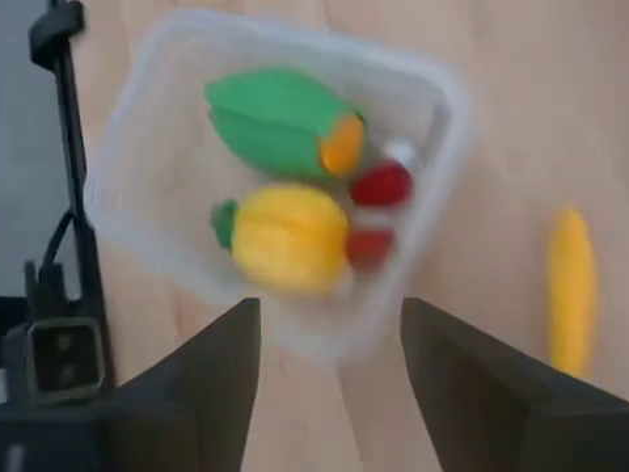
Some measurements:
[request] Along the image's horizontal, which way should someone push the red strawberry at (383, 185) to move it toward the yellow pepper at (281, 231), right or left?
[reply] left
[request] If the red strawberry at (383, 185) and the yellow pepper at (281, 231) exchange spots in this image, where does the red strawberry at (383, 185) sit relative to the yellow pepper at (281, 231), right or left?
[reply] left
